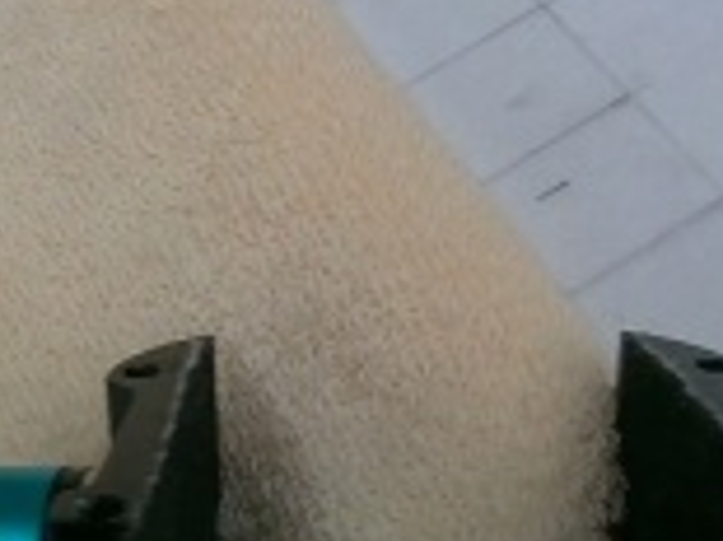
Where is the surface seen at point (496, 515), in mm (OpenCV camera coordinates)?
(13, 23, 94)

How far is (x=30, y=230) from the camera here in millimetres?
130

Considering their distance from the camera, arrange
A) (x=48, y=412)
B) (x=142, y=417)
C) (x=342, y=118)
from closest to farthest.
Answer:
(x=142, y=417)
(x=48, y=412)
(x=342, y=118)

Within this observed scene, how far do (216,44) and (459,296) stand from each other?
0.194 ft

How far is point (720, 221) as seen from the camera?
128 mm

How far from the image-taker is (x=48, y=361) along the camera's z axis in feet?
0.381

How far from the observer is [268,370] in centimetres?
10.7

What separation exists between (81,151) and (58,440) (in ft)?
0.147

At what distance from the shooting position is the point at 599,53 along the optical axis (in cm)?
14.2

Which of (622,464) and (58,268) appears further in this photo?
(58,268)

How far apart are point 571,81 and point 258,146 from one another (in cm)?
4.3

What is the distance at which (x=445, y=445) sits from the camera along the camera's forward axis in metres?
0.097

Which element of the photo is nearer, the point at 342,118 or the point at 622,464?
the point at 622,464

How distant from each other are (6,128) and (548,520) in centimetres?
9.5

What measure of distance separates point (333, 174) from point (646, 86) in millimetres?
45

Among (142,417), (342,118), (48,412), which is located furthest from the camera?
(342,118)

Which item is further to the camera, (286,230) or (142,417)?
(286,230)

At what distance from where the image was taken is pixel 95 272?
0.404 ft

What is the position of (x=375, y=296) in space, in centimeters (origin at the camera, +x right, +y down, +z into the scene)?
(0.1, 0.3, 11.0)

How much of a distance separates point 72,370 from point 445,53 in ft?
0.224

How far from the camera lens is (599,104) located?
0.453ft

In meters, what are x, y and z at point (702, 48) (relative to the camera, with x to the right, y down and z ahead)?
(0.045, -0.029, 0.141)

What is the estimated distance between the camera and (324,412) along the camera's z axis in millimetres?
102
